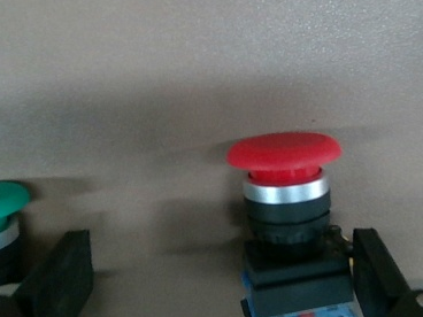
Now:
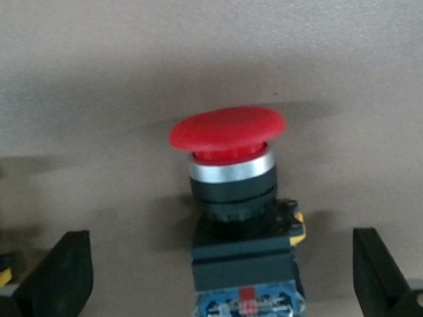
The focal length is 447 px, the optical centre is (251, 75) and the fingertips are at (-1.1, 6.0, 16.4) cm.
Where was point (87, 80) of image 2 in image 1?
[130, 104]
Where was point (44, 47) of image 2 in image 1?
[88, 70]
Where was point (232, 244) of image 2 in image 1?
[291, 267]
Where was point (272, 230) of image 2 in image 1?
[329, 252]
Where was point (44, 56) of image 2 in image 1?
[87, 79]
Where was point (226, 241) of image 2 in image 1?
[285, 265]
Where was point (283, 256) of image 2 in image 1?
[339, 278]
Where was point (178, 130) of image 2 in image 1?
[236, 151]
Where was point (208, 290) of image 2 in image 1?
[268, 316]
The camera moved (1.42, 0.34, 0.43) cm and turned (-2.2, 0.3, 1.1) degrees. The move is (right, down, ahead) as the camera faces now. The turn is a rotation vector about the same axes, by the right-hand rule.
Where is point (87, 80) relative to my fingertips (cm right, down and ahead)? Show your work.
In image 1: (130, 104)
Lens distortion: small
Corrected for the turn = (130, 104) rotated by (2.2, -0.3, -1.1) degrees = (128, 89)
Shift in x = 128 - 87 = 41 px
Pixels from centre = 128 - 251 = -123 px
Depth = (focal length * move right - pixels from centre * move ahead) / shift = (447 * 1.42 - (-123) * 0.43) / 41 = (634.74 - (-52.89)) / 41 = 687.63 / 41 = 16.8 cm
Right of the camera = (x - centre x) * depth / focal length = (87 - 251) * 16.8 / 447 = -6.2 cm
Down from the camera = (y - centre y) * depth / focal length = (80 - 75) * 16.8 / 447 = 0.2 cm
Offset = (right, down, depth) - fingertips = (-6.2, 0.2, 16.8) - (-1.1, 6.0, 16.4) = (-5.1, -5.8, 0.4) cm
Would the fingertips close on that exact spot? no
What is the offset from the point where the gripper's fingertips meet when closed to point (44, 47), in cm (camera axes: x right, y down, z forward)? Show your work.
In image 1: (88, 70)
Lens distortion: small
Corrected for the turn = (88, 70) rotated by (2.2, -0.3, -1.1) degrees = (85, 56)
Shift in x = 85 - 44 = 41 px
Pixels from centre = 85 - 251 = -166 px
Depth = (focal length * move right - pixels from centre * move ahead) / shift = (447 * 1.42 - (-166) * 0.43) / 41 = (634.74 - (-71.38)) / 41 = 706.12 / 41 = 17.2 cm
Right of the camera = (x - centre x) * depth / focal length = (44 - 251) * 17.2 / 447 = -8.0 cm
Down from the camera = (y - centre y) * depth / focal length = (47 - 75) * 17.2 / 447 = -1.1 cm
Offset = (right, down, depth) - fingertips = (-8.0, -1.1, 17.2) - (-1.1, 6.0, 16.4) = (-6.9, -7.1, 0.8) cm
Would the fingertips close on that exact spot? no
